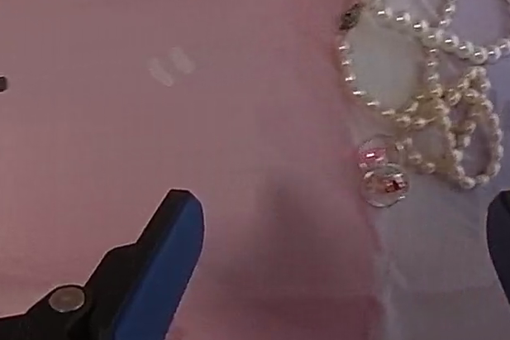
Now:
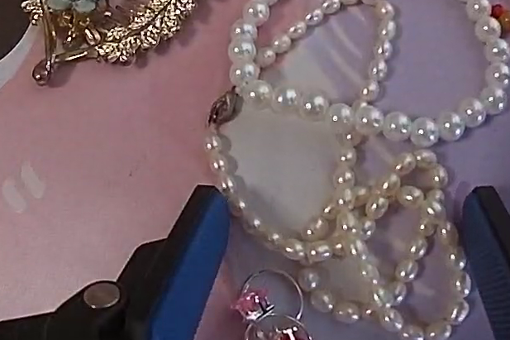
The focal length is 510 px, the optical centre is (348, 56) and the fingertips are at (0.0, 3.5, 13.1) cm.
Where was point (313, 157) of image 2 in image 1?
[409, 60]
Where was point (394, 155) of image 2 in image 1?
[457, 67]
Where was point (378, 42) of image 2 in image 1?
out of view
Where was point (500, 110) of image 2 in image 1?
out of view
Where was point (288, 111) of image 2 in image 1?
[396, 27]
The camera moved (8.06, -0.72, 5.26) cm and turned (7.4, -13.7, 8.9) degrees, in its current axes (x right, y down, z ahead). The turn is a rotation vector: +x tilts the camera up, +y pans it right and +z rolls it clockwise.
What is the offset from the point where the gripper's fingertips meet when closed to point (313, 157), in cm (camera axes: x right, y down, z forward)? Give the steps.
In image 1: (409, 60)
Lens distortion: small
Corrected for the turn = (409, 60) rotated by (-7.4, 13.7, -8.9) degrees = (545, 108)
Shift in x = 545 - 313 = 232 px
Pixels from centre = 545 - 348 = 197 px
Depth = (focal length * move right - pixels from centre * move ahead) / shift = (510 * 8.06 - 197 * 5.26) / 232 = (4110.6 - 1036.22) / 232 = 3074.38 / 232 = 13.3 cm
Right of the camera = (x - centre x) * depth / focal length = (313 - 348) * 13.3 / 510 = -0.9 cm
Down from the camera = (y - centre y) * depth / focal length = (157 - 56) * 13.3 / 510 = 2.6 cm
Offset = (right, down, depth) - fingertips = (-0.9, 2.6, 13.3) - (0.0, 3.5, 13.1) = (-0.9, -0.9, 0.2) cm
Is that point where the fingertips would close? yes
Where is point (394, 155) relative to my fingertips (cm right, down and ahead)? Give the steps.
In image 1: (457, 67)
Lens distortion: small
Corrected for the turn = (457, 67) rotated by (-7.4, 13.7, -8.9) degrees = (601, 108)
Shift in x = 601 - 394 = 207 px
Pixels from centre = 601 - 348 = 253 px
Depth = (focal length * move right - pixels from centre * move ahead) / shift = (510 * 8.06 - 253 * 5.26) / 207 = (4110.6 - 1330.78) / 207 = 2779.82 / 207 = 13.4 cm
Right of the camera = (x - centre x) * depth / focal length = (394 - 348) * 13.4 / 510 = 1.2 cm
Down from the camera = (y - centre y) * depth / focal length = (155 - 56) * 13.4 / 510 = 2.6 cm
Offset = (right, down, depth) - fingertips = (1.2, 2.6, 13.4) - (0.0, 3.5, 13.1) = (1.2, -0.9, 0.3) cm
Is that point where the fingertips would close? maybe
